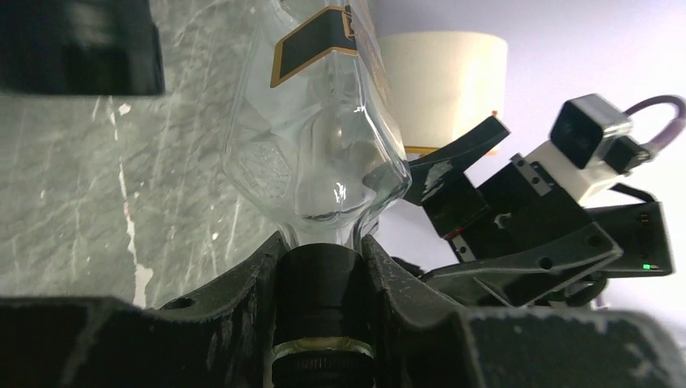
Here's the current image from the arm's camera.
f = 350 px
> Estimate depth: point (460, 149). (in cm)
28.6 cm
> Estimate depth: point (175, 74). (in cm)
26.9 cm
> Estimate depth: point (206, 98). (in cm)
30.3 cm
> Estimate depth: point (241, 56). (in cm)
33.9 cm
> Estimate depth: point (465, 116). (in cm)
50.0 cm
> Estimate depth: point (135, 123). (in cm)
24.3 cm
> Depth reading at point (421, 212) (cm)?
85.3 cm
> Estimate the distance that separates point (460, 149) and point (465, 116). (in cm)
24.1 cm
